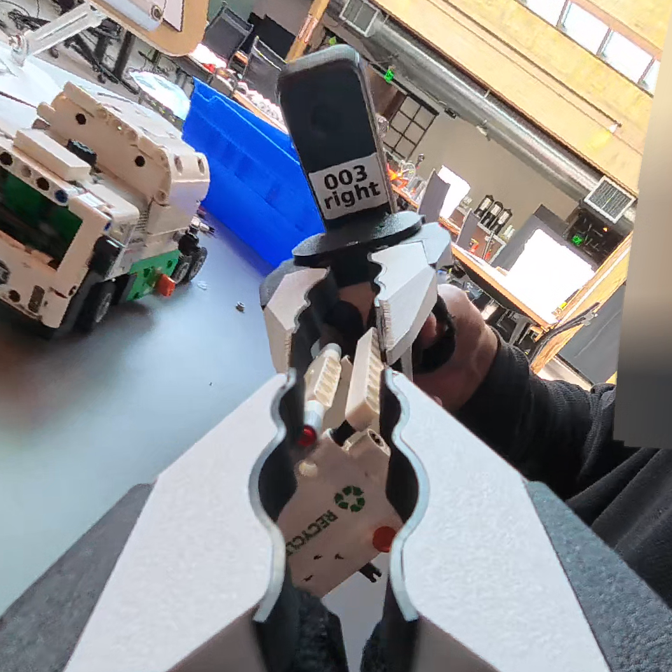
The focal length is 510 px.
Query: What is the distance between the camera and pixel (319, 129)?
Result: 28.7 centimetres
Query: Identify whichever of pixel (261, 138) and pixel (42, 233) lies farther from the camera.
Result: pixel (261, 138)
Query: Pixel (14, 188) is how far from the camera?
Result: 25.4 centimetres
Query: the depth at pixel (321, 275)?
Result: 25.8 centimetres
